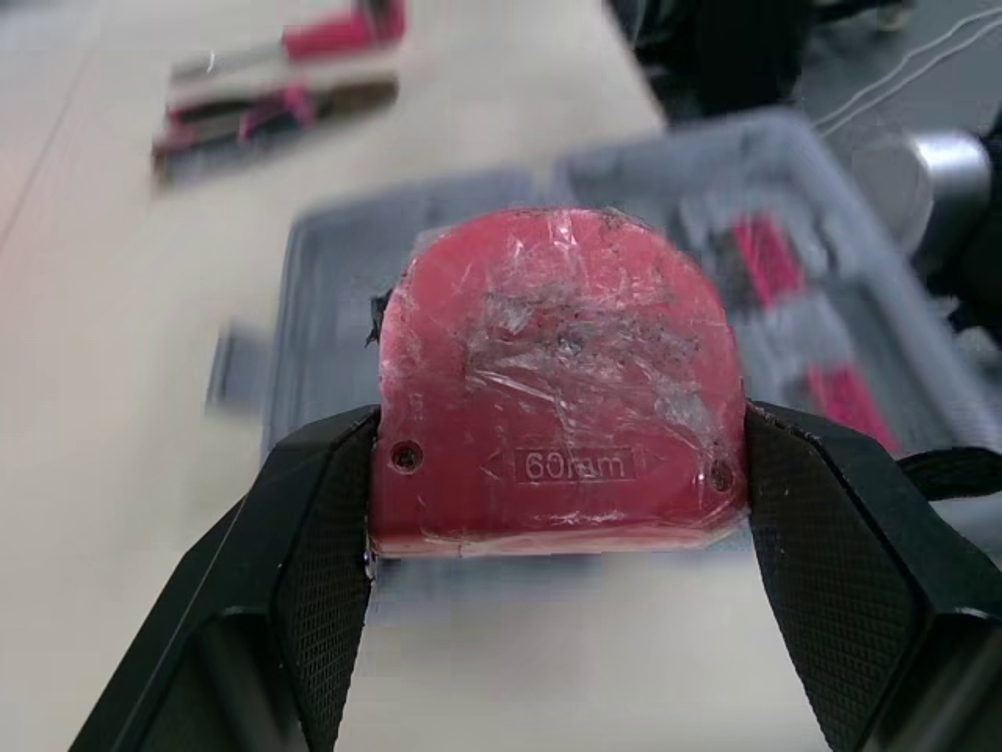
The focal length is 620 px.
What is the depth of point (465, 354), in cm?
9.5
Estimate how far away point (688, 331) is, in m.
0.098
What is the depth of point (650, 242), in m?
0.106
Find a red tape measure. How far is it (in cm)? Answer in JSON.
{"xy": [555, 386], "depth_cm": 9.4}
